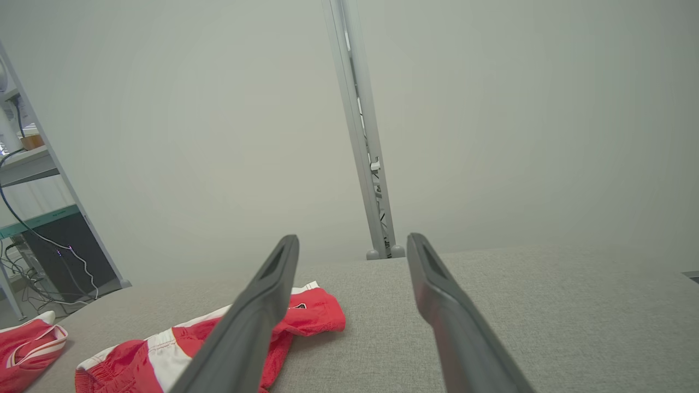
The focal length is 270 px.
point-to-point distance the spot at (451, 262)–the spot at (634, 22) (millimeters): 633
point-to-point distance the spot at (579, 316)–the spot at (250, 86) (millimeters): 771
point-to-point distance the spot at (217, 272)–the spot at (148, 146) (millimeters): 431
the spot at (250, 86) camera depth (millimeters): 678
